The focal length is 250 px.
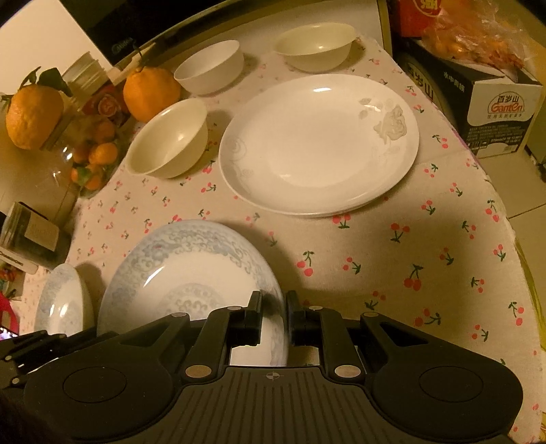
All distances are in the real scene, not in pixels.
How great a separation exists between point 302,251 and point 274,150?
108 mm

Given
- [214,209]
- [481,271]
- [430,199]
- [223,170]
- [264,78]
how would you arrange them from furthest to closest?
[264,78] > [214,209] > [223,170] > [430,199] > [481,271]

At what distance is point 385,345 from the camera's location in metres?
0.07

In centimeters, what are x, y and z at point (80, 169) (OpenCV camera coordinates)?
(-28.9, -9.9, 29.1)

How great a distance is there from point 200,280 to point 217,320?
0.367 feet

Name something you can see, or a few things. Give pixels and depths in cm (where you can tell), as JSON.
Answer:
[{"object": "cream bowl", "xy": [169, 140], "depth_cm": 28.8}, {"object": "white bowl", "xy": [210, 67]}, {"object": "carton", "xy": [495, 113]}, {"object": "blue-patterned plate", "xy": [191, 273], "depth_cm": 19.8}]

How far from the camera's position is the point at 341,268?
16.9 centimetres

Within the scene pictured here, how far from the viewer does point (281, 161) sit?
0.23 m

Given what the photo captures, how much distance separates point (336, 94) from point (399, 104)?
0.230 feet

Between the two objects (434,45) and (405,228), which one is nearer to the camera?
(405,228)

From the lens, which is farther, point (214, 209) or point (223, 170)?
point (214, 209)

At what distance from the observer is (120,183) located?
11.99 inches

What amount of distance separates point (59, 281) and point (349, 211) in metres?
0.36

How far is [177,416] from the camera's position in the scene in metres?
0.04

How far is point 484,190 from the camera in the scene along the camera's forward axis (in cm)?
14.8

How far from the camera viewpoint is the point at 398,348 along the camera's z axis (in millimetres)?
63

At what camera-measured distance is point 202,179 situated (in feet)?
0.82

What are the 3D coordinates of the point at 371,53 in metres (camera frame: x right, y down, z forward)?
(0.132, -0.246, 0.261)
